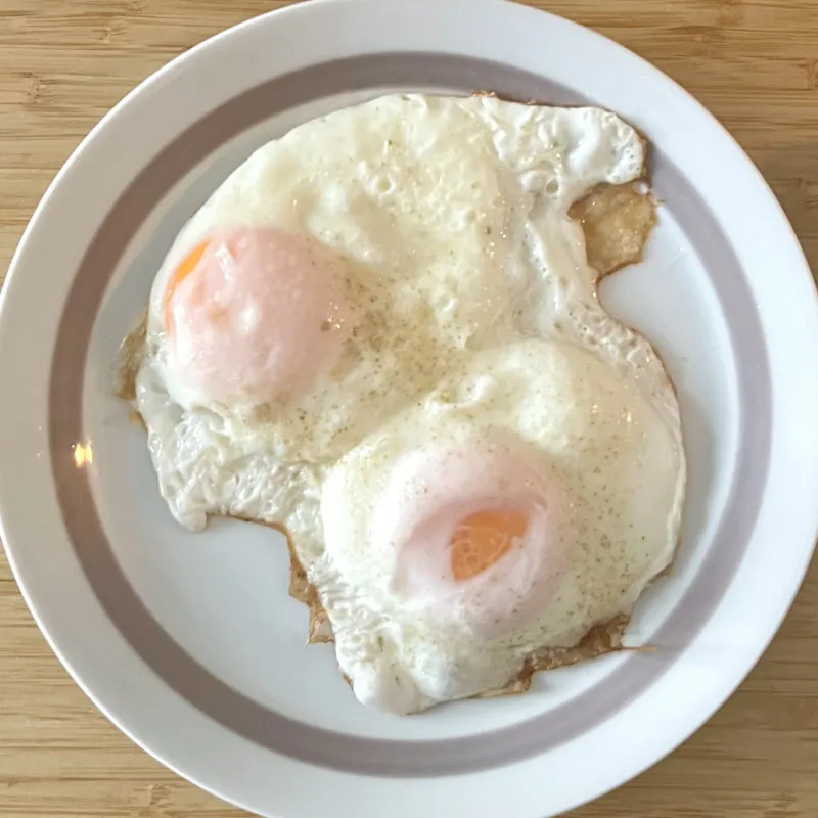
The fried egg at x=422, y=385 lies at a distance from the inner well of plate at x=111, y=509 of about 0.086 metres.
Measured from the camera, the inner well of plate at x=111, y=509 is 0.300 metres away.
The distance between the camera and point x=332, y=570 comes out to 0.296 metres.
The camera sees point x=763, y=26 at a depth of 0.301 metres.
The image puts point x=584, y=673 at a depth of 0.298 metres.
